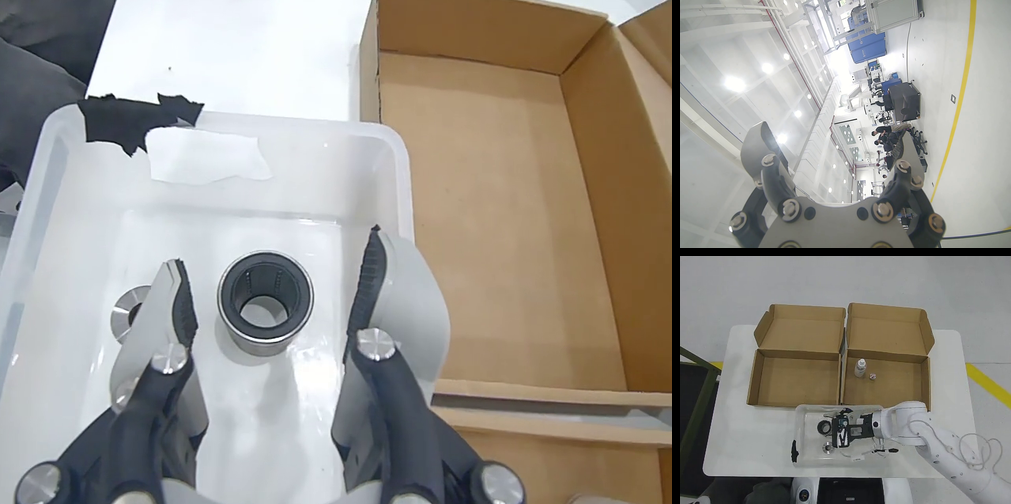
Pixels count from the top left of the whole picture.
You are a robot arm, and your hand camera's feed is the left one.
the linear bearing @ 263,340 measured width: 5.0 cm
